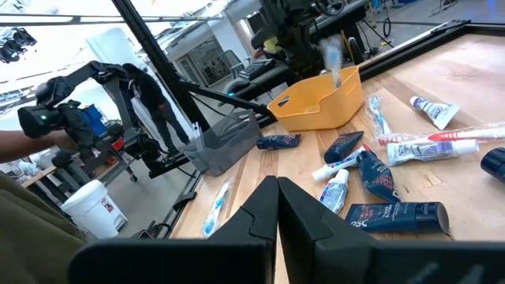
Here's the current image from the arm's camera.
Q1. State the gripper-frame displacement from the fingertips to the black-navy tube at pixel (400, 217). I need it in mm. Say it as you would aloud.
A1. One hundred thirty-four millimetres right / one hundred one millimetres down / one hundred thirteen millimetres forward

